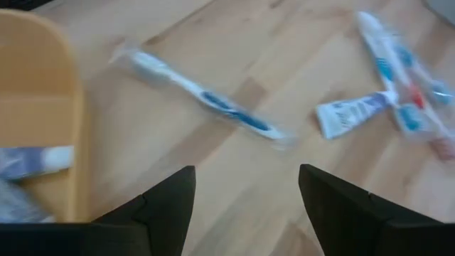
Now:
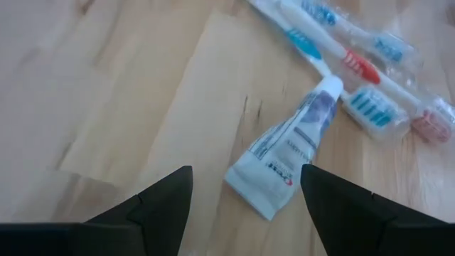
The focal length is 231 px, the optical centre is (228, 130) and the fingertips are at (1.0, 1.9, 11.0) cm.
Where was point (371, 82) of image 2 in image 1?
[417, 105]
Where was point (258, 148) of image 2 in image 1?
[335, 104]
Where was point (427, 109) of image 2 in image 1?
[449, 136]
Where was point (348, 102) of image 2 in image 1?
[396, 109]
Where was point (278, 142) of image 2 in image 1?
[347, 106]
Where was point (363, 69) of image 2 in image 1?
[416, 97]
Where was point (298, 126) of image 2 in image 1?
[362, 103]
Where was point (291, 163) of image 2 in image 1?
[349, 118]
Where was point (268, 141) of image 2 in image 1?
[342, 103]
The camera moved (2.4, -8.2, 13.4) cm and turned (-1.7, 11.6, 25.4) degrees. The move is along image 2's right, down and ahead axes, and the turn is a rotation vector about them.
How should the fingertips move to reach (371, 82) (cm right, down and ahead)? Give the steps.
Same point in image 1: (417, 105)
Lens distortion: small
Without the rotation = (417, 105) rotated by (1.7, -11.6, -25.4) degrees = (326, 41)
Shift in x = 326 - 371 = -45 px
Pixels from centre = 326 - 228 = 98 px
Depth = (focal length × move right - pixels from centre × move ahead) / shift = (231 × 2.4 - 98 × 13.4) / (-45) = (554.4 - 1313.2) / (-45) = -758.8 / (-45) = 16.9 cm
Right of the camera = (x - centre x) × depth / focal length = (371 - 228) × 16.9 / 231 = 10.5 cm
Down from the camera = (y - centre y) × depth / focal length = (82 - 130) × 16.9 / 231 = -3.5 cm
Offset = (right, down, depth) - fingertips = (10.5, -3.5, 16.9) - (1.0, 1.9, 11.0) = (9.5, -5.4, 5.9) cm
Would closing now pinch that exact spot? no
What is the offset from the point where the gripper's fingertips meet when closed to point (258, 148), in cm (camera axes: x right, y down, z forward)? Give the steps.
Same point in image 1: (335, 104)
Lens distortion: small
Without the rotation = (335, 104) rotated by (1.7, -11.6, -25.4) degrees = (263, 68)
Shift in y = 68 - 148 = -80 px
Pixels from centre = 68 - 130 = -62 px
Depth = (focal length × move down - pixels from centre × move ahead) / shift = (231 × (-8.2) - (-62) × 13.4) / (-80) = (-1894.2 - (-830.8)) / (-80) = -1063.4 / (-80) = 13.3 cm
Right of the camera = (x - centre x) × depth / focal length = (258 - 228) × 13.3 / 231 = 1.7 cm
Down from the camera = (y - centre y) × depth / focal length = (148 - 130) × 13.3 / 231 = 1.0 cm
Offset = (right, down, depth) - fingertips = (1.7, 1.0, 13.3) - (1.0, 1.9, 11.0) = (0.7, -0.9, 2.3) cm
Would closing now pinch that exact spot? no
